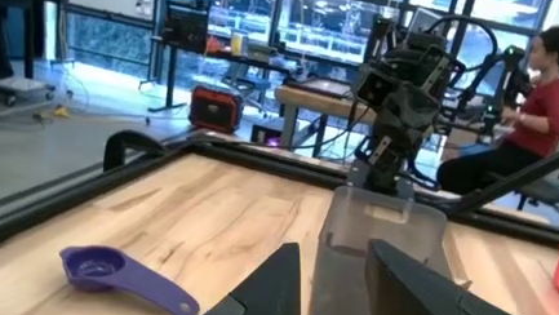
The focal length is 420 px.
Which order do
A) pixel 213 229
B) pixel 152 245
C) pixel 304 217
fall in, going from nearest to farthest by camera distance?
pixel 152 245 → pixel 213 229 → pixel 304 217

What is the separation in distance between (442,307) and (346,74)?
3.579 metres

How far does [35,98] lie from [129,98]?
0.747 m

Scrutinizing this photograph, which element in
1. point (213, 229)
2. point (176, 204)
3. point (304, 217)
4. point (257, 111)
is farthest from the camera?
point (257, 111)

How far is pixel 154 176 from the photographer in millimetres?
641

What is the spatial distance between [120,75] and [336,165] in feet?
12.093

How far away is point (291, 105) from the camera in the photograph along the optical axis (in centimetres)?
189.6

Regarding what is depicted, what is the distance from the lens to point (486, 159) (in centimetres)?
200.5

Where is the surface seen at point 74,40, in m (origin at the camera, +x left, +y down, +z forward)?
(1.943, -1.101, 4.087)

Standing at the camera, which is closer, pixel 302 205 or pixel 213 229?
pixel 213 229

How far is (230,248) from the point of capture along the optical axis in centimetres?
47.7

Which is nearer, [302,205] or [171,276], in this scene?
[171,276]

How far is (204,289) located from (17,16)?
13.417ft

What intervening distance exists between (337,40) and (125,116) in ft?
6.394

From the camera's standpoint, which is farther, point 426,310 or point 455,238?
point 455,238

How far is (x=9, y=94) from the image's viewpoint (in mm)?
3402

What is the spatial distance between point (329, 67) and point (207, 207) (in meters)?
3.128

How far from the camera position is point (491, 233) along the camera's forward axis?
679 millimetres

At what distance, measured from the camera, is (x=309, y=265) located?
1.554 ft

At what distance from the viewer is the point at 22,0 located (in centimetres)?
358.7

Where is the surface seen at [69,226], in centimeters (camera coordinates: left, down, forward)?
(22.8, 7.5, 45.5)

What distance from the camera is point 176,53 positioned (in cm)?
370.5

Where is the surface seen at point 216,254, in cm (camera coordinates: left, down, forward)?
(7.0, 10.8, 45.9)
